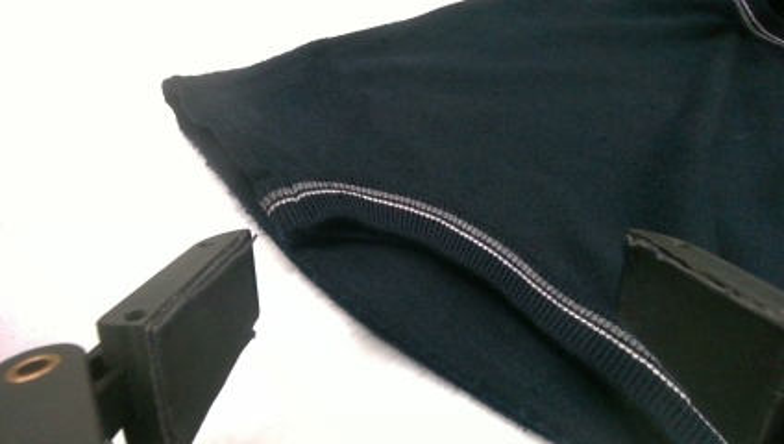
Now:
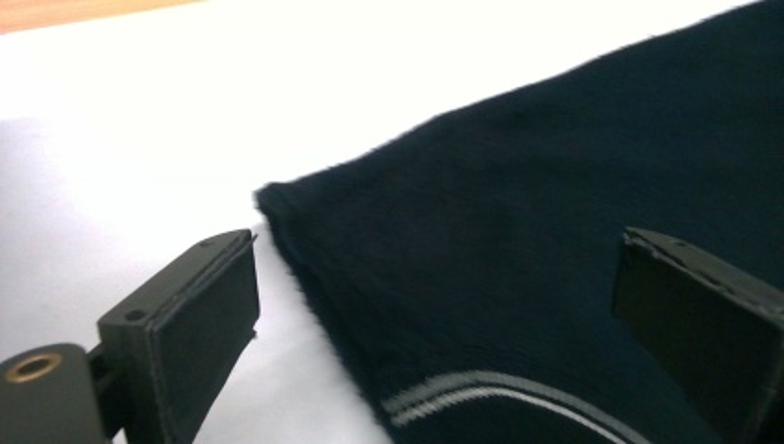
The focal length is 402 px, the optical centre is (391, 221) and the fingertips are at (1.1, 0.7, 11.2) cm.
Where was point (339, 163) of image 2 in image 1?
[235, 68]
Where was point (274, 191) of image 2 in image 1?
[181, 82]
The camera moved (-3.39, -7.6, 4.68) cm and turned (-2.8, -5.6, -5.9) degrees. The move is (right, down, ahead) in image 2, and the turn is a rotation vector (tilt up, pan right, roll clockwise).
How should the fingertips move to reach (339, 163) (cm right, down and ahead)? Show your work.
Match in image 1: (235, 68)
Lens distortion: small
Corrected for the turn = (235, 68) rotated by (2.8, 5.6, 5.9) degrees = (293, 37)
Parallax in y = 37 − 163 = -126 px
Pixels from centre = 37 − 221 = -184 px
Depth = (focal length × move down − pixels from centre × move ahead) ÷ parallax = (402 × (-7.6) − (-184) × 4.68) ÷ (-126) = (-3055.2 − (-861.12)) ÷ (-126) = -2194.08 ÷ (-126) = 17.4 cm
Right of the camera = (x − centre x) × depth ÷ focal length = (339 − 391) × 17.4 ÷ 402 = -2.3 cm
Down from the camera = (y − centre y) × depth ÷ focal length = (163 − 221) × 17.4 ÷ 402 = -2.5 cm
From the fingertips = (right, down, depth) − fingertips = (-2.3, -2.5, 17.4) − (1.1, 0.7, 11.2) = (-3.4, -3.2, 6.2) cm
Between the fingers? no
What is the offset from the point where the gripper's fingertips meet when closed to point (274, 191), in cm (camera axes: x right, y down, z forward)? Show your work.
Match in image 1: (181, 82)
Lens distortion: small
Corrected for the turn = (181, 82) rotated by (2.8, 5.6, 5.9) degrees = (241, 48)
Parallax in y = 48 − 191 = -143 px
Pixels from centre = 48 − 221 = -173 px
Depth = (focal length × move down − pixels from centre × move ahead) ÷ parallax = (402 × (-7.6) − (-173) × 4.68) ÷ (-143) = (-3055.2 − (-809.64)) ÷ (-143) = -2245.56 ÷ (-143) = 15.7 cm
Right of the camera = (x − centre x) × depth ÷ focal length = (274 − 391) × 15.7 ÷ 402 = -4.6 cm
Down from the camera = (y − centre y) × depth ÷ focal length = (191 − 221) × 15.7 ÷ 402 = -1.2 cm
From the fingertips = (right, down, depth) − fingertips = (-4.6, -1.2, 15.7) − (1.1, 0.7, 11.2) = (-5.7, -1.9, 4.5) cm
Between the fingers? no
